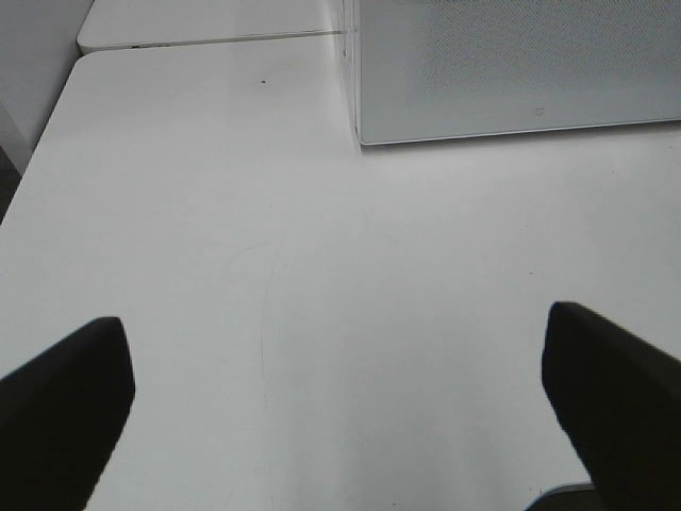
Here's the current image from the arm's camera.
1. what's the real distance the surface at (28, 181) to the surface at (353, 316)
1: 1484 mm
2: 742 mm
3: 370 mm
3
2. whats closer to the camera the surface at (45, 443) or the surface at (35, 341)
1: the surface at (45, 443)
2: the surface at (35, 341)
1
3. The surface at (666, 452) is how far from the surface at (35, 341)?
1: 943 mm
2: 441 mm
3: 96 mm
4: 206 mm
2
